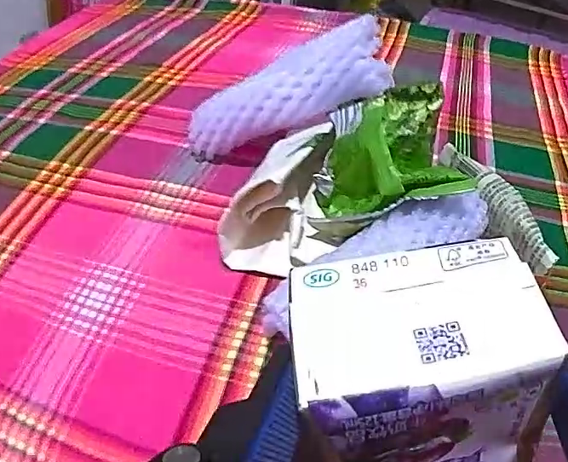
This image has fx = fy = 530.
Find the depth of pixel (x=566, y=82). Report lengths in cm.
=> 38.4 centimeters
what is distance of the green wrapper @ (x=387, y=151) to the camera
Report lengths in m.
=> 0.199 meters
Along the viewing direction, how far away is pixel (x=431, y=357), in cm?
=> 8.8 centimeters
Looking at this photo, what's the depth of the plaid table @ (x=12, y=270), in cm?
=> 22.2 centimeters
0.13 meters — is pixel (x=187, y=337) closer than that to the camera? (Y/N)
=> N
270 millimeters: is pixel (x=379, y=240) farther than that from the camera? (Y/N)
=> N
